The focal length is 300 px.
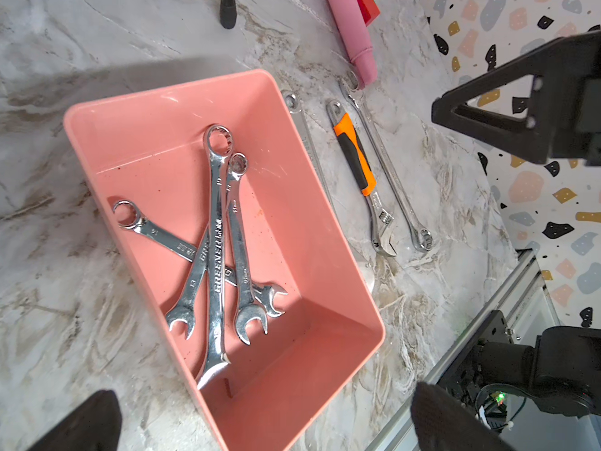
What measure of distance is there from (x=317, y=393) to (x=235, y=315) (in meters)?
0.091

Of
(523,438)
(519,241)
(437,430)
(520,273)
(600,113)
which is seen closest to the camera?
(437,430)

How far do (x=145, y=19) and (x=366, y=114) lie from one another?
0.294m

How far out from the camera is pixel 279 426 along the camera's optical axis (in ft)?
0.697

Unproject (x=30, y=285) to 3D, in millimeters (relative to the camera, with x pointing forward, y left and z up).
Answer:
(189, 185, -38)

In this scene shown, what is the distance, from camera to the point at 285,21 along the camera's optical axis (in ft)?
1.250

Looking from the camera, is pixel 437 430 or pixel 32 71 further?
pixel 32 71

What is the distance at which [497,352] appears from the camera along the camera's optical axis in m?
0.457

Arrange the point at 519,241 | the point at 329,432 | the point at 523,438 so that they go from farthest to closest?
the point at 519,241 > the point at 523,438 > the point at 329,432

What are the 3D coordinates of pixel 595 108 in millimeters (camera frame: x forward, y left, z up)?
(184, -156, 59)

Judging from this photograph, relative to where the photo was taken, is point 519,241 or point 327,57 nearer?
point 327,57

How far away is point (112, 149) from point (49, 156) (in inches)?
1.98

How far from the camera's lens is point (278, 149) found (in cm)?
25.7

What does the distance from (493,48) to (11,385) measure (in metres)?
0.796

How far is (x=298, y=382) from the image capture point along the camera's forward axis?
0.252 meters

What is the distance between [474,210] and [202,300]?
0.515m

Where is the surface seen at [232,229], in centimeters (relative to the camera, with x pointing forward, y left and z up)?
(27.7, 6.4, -0.4)

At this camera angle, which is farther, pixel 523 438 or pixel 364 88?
pixel 523 438

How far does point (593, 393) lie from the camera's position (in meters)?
0.364

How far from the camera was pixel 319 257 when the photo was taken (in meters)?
0.280

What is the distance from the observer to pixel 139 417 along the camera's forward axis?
0.214 m

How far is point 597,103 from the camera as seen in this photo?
18.2cm

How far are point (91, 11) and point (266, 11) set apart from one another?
0.193 meters
